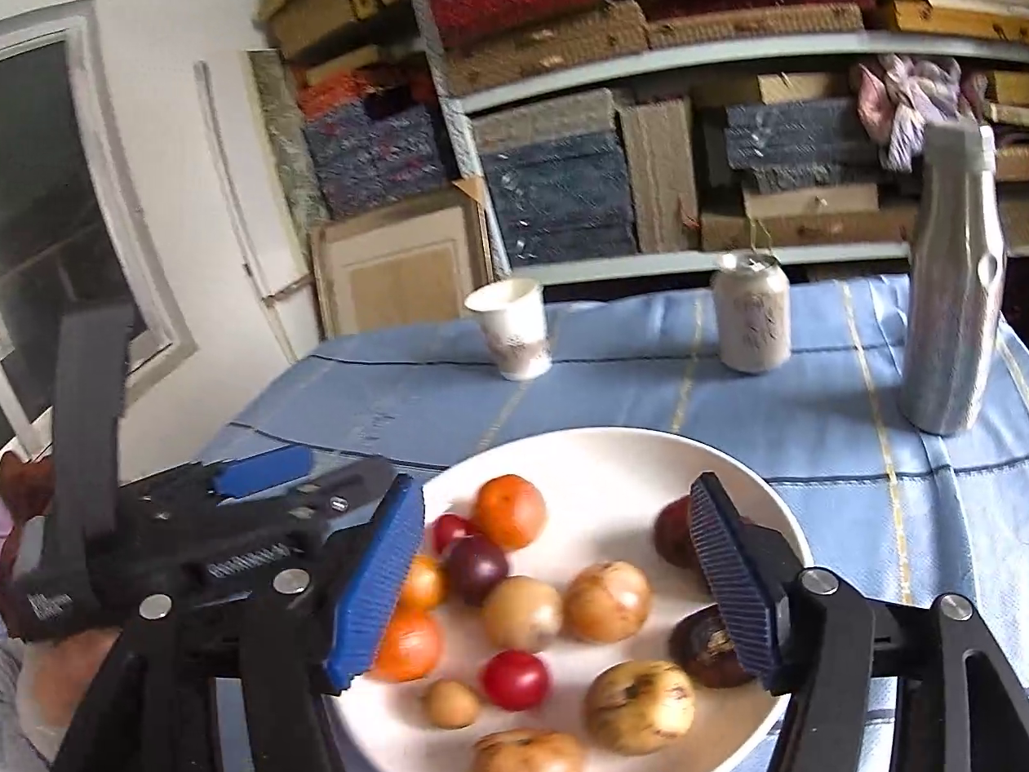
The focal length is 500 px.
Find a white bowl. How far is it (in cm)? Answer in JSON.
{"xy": [603, 481], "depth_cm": 31.9}
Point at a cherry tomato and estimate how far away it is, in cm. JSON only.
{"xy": [516, 680], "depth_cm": 18.9}
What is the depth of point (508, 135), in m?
1.251
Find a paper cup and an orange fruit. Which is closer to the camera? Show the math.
Paper cup: pixel (507, 311), depth ≈ 45.2 cm
Orange fruit: pixel (507, 506), depth ≈ 27.6 cm
Compare the depths: 27.6 < 45.2
Closer to the camera: orange fruit
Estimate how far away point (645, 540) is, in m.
0.276
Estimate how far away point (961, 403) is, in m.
0.262
